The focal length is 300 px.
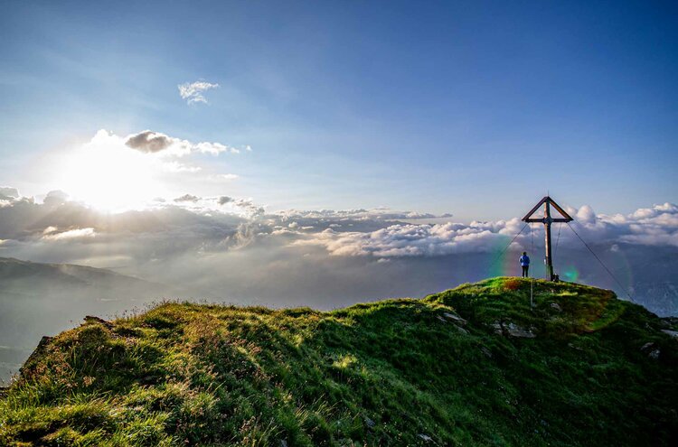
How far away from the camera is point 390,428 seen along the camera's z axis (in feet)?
31.7

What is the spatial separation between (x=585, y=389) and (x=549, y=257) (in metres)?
17.3

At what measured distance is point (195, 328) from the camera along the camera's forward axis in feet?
38.4

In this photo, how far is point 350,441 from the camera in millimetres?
7750

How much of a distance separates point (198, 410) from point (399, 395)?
8261mm

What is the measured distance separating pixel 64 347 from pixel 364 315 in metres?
17.7

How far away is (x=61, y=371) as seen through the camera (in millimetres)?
6980

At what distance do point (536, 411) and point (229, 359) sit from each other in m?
15.7

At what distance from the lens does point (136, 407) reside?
6352 mm

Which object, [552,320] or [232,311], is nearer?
[232,311]

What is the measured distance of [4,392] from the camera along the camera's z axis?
6457 mm

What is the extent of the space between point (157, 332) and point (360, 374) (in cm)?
791

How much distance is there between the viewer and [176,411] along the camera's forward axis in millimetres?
6434

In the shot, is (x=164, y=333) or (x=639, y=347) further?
(x=639, y=347)

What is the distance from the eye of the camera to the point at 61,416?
5.55 metres

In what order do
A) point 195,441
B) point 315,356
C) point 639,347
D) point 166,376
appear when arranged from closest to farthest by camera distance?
point 195,441 < point 166,376 < point 315,356 < point 639,347

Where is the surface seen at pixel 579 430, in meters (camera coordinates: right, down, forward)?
(11.50, 9.88, 14.55)

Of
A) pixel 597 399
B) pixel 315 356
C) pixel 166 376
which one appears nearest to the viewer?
pixel 166 376

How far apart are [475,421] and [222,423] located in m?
11.5

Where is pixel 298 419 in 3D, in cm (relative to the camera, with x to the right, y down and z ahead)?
(-104, 506, 787)

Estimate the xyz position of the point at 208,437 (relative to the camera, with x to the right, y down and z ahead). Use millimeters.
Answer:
(-2623, 4302, 6121)

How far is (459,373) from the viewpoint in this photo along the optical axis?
17.2 metres

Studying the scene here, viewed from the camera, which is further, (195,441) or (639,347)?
(639,347)
